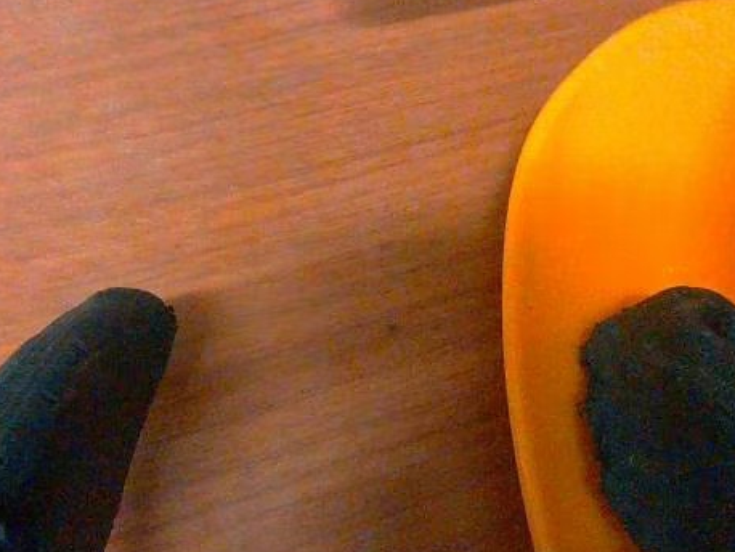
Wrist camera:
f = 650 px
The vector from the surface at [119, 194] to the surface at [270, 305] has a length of 4 centimeters.
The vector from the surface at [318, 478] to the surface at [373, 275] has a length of 4 centimeters.
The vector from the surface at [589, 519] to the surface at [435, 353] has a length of 3 centimeters.
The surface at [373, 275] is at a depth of 12 centimeters.
